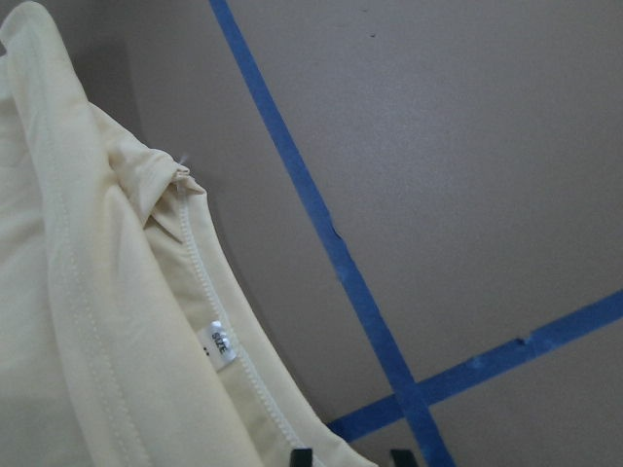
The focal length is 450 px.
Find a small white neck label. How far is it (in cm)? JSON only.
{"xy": [212, 336], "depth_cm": 20.8}
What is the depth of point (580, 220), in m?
0.204
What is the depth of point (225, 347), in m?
0.204
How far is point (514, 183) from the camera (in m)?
0.215
